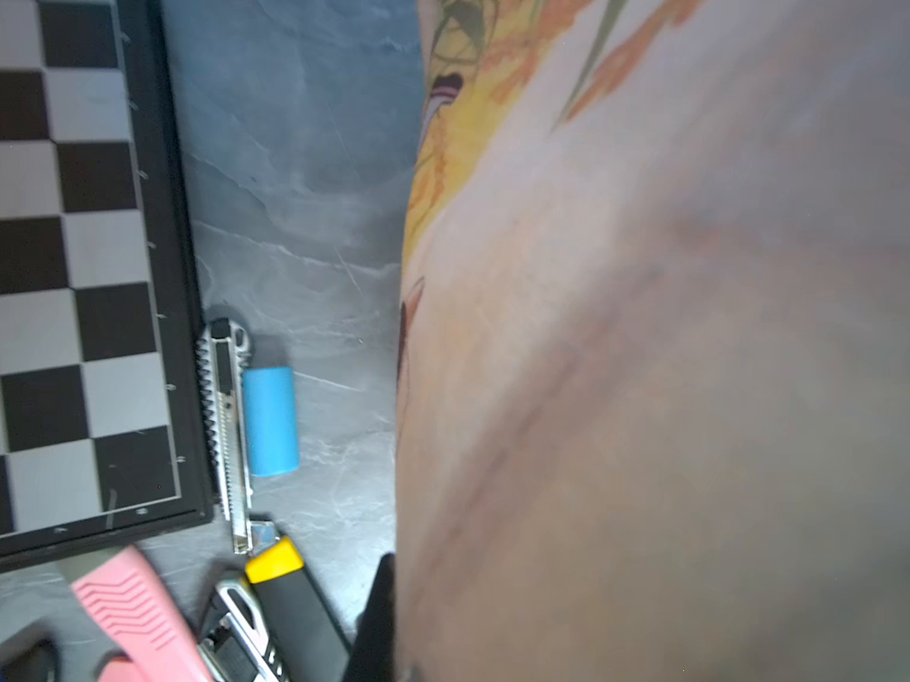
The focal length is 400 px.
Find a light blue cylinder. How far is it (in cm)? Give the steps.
Pixel: (269, 421)
Opposite edges: (245, 424), (296, 420)
Apparent span = sqrt((296 - 245)**2 + (424 - 420)**2) = 51 px
True span ~ 2.9 cm
Distance = focal length * true span / apparent span = 400 * 2.9 / 51 = 22.7 cm
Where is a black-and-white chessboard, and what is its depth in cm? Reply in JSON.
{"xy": [4, 276], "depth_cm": 19.6}
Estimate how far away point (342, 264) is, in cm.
27.1
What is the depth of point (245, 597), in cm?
23.0
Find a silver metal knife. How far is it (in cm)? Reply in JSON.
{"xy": [228, 430], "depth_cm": 23.0}
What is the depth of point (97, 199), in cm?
20.8
